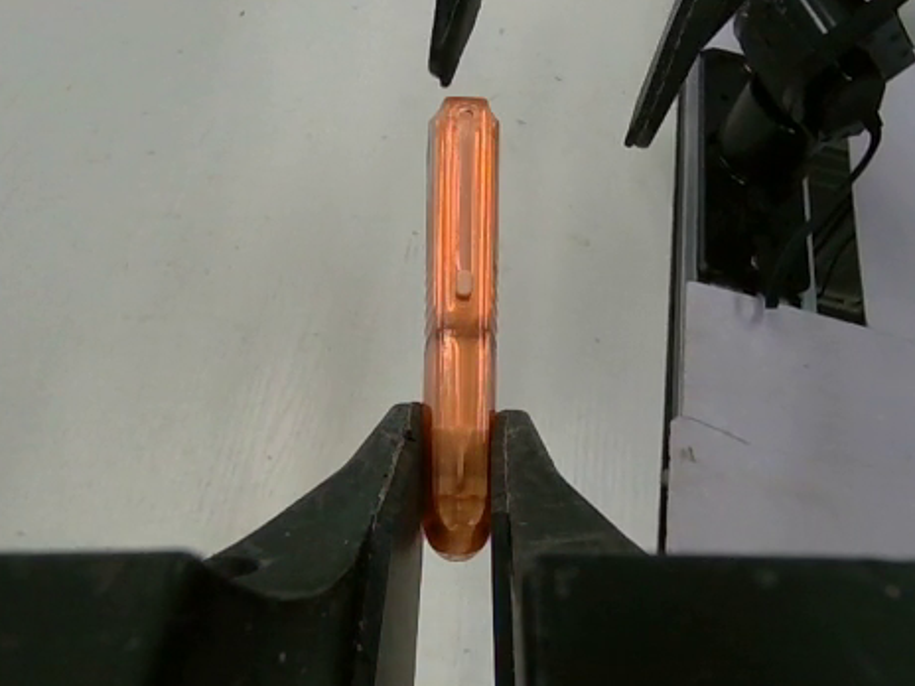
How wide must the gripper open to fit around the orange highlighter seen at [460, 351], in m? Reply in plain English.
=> Side to side, the width of the orange highlighter seen at [460, 351] is about 0.012 metres.
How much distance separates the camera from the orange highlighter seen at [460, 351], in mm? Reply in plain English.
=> In this image, the depth of the orange highlighter seen at [460, 351] is roughly 135 millimetres.
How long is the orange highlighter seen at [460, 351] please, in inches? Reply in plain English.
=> In the real world, the longest dimension of the orange highlighter seen at [460, 351] is about 3.3 inches.
